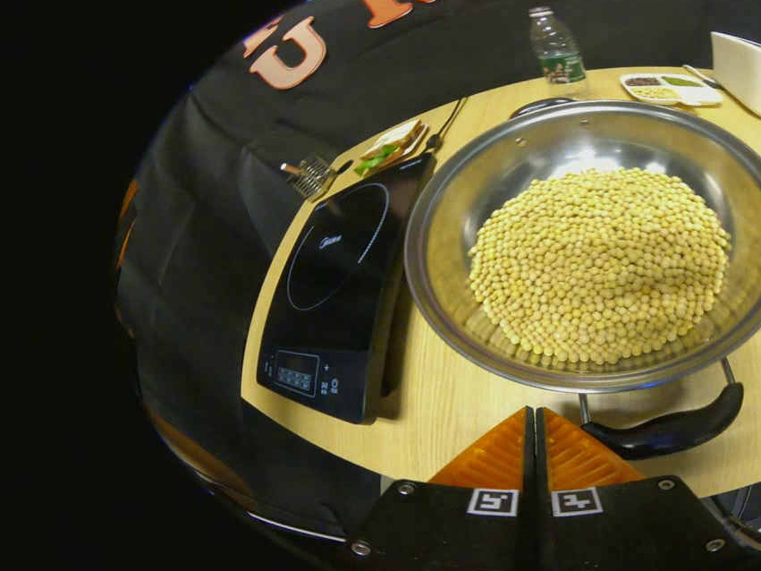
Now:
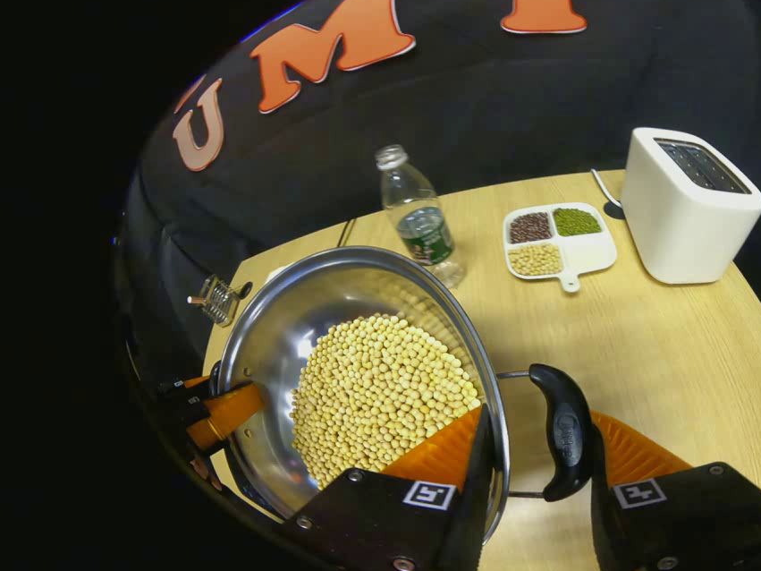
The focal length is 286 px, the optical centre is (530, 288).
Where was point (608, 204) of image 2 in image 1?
[703, 80]
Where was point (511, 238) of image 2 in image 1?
[630, 85]
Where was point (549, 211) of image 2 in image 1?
[657, 76]
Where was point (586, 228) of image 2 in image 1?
[691, 85]
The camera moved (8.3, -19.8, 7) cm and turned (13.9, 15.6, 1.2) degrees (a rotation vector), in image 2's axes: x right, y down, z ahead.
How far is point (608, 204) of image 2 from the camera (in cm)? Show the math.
In image 1: (703, 80)
Lens distortion: too large to triangulate
Estimated depth: about 41.8 cm
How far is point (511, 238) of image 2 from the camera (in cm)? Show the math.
In image 1: (630, 85)
Lens distortion: too large to triangulate
Estimated depth: about 36.8 cm
